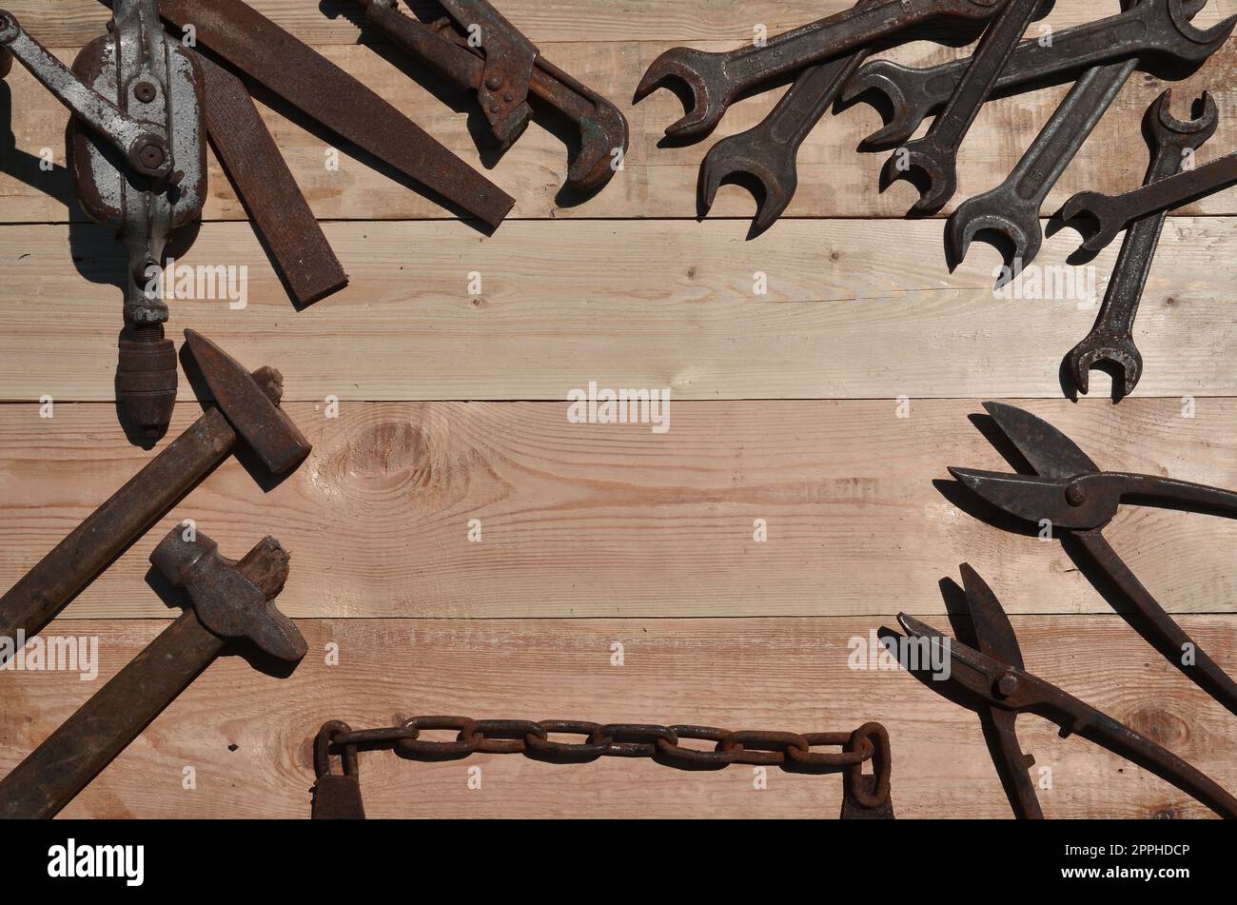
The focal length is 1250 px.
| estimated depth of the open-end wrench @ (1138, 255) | 71.5 cm. |
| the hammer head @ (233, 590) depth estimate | 69.9 cm. |
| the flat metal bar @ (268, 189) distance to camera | 71.6 cm. |
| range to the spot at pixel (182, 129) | 69.5 cm. |
